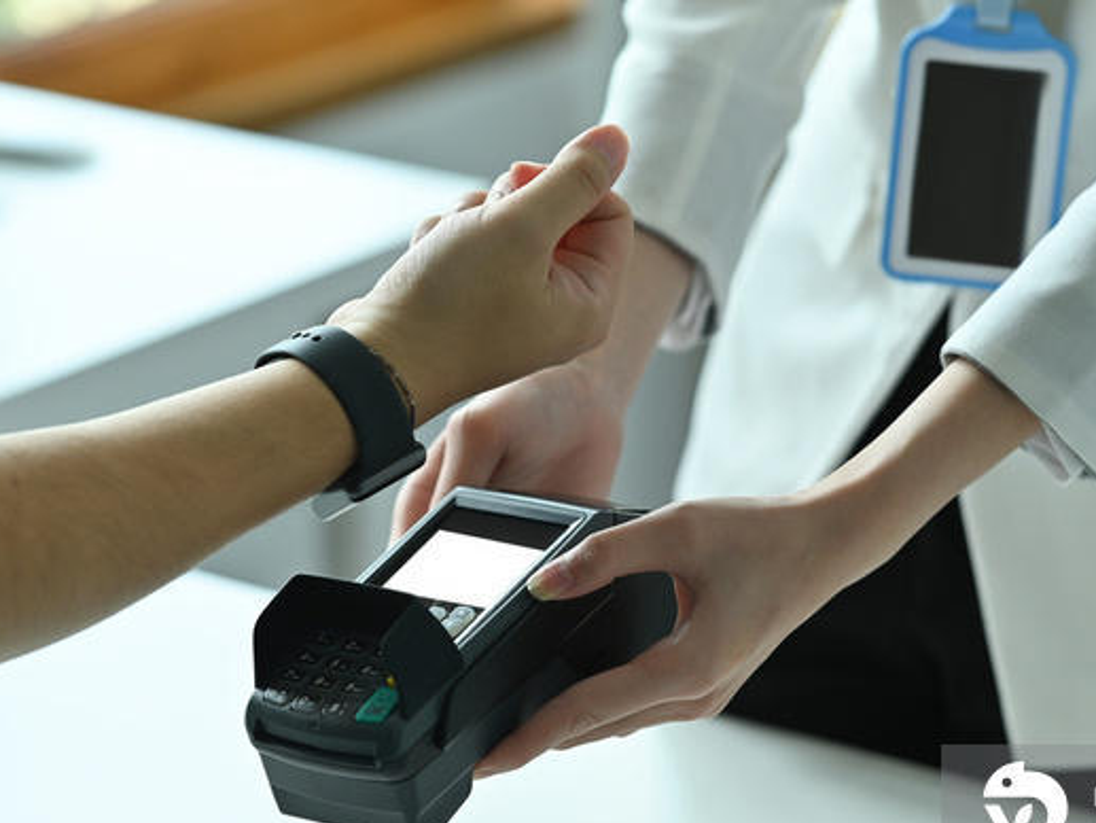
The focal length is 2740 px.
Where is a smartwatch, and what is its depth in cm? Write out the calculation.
Position in the image: (361, 410)
Opposite edges: (325, 327), (386, 486)
Size in the image = sqrt((386 - 325)^2 + (486 - 327)^2) = 170 px
Physical size: about 6.3 cm
Depth = focal length * physical size / size in the image = 2740 * 6.3 / 170 = 101.5 cm
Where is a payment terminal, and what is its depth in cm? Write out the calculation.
Position in the image: (433, 658)
Opposite edges: (268, 768), (637, 514)
Size in the image = sqrt((637 - 268)^2 + (768 - 514)^2) = 448 px
Physical size: about 15.8 cm
Depth = focal length * physical size / size in the image = 2740 * 15.8 / 448 = 96.6 cm
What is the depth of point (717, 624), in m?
1.02
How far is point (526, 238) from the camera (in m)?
1.03
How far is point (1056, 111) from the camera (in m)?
1.22
